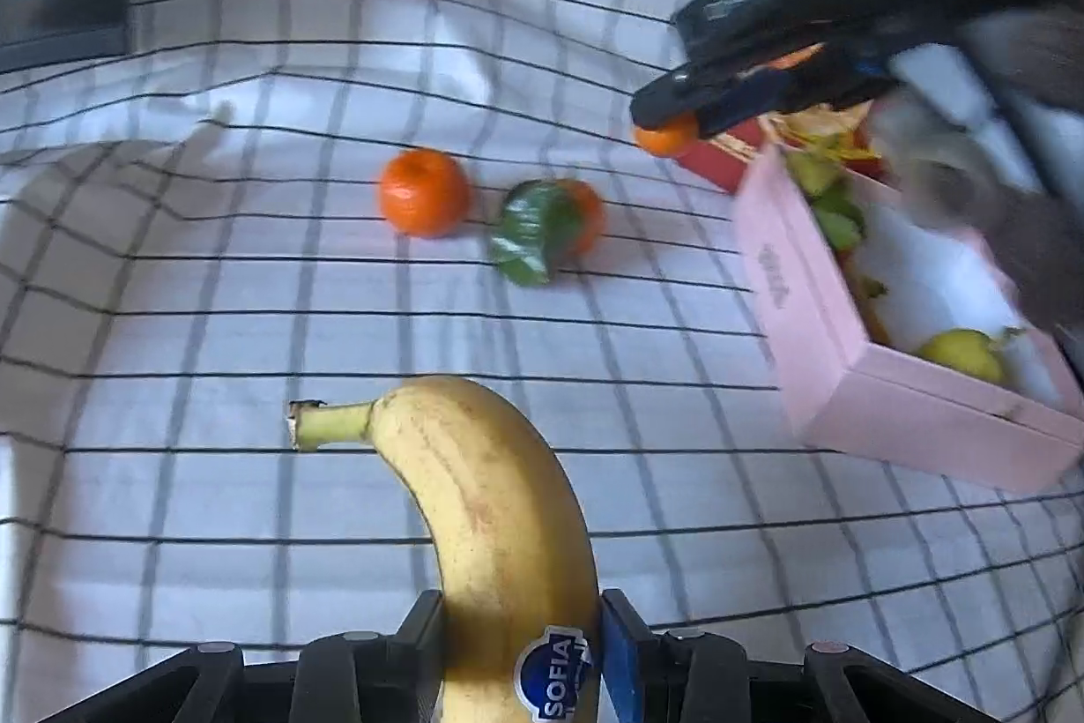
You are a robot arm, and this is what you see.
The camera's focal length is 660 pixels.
Q: To put the yellow banana where the green pear is, should it go right or left in the photo?
1: left
2: right
A: 2
Q: Image question: is the green leaf up or down from the green pear?
1: up
2: down
A: 1
Q: relative to the green leaf, is the pink box located at [910, 401] left or right in the picture?
1: left
2: right
A: 2
